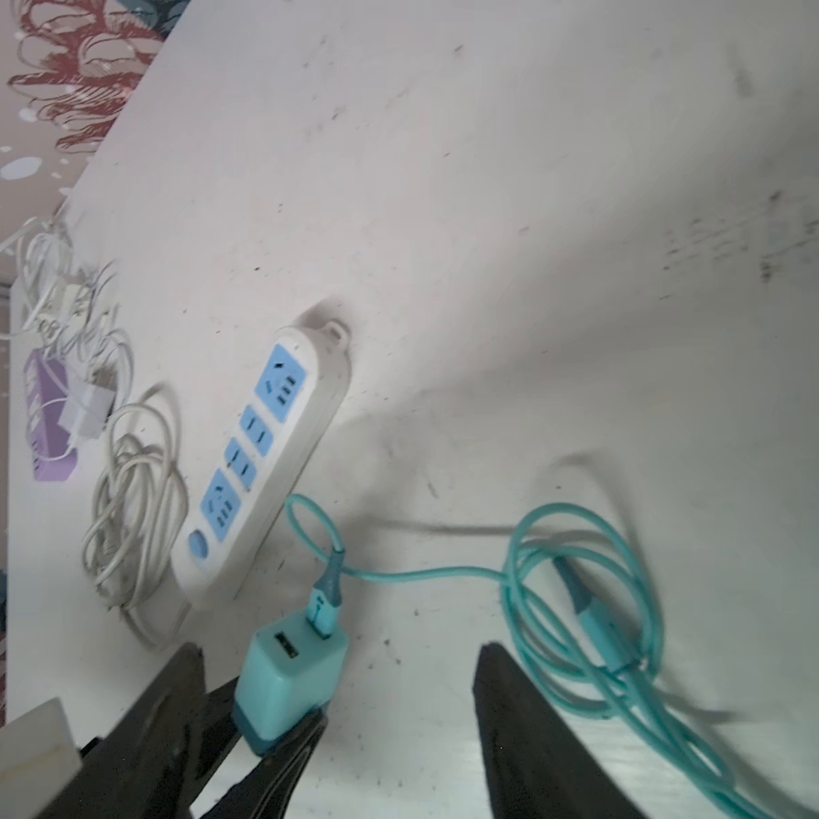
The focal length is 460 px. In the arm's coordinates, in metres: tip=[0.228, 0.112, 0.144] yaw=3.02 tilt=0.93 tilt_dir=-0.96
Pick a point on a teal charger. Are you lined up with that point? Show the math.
Teal charger: pixel (295, 661)
Where the gripper would land if it went straight down: (549, 573)
Offset right in the image ≈ -0.077 m
Offset up in the image ≈ -0.031 m
Image right, in the arm's axes = (cos(yaw), sin(yaw)) = (cos(3.02), sin(3.02)) = (-0.993, 0.121)
Image up, in the arm's axes = (-sin(yaw), cos(yaw)) = (-0.121, -0.993)
Move = offset right · image right + offset up · image up = -0.077 · (-0.993, 0.121) + (-0.031) · (-0.121, -0.993) = (0.080, 0.021) m
Target = tip + move = (0.228, 0.112) + (0.080, 0.021) = (0.308, 0.133) m
Length of the move = √(0.080² + 0.021²) = 0.083 m
Lined up (within 0.02 m)? 0.083 ≥ 0.02, so no
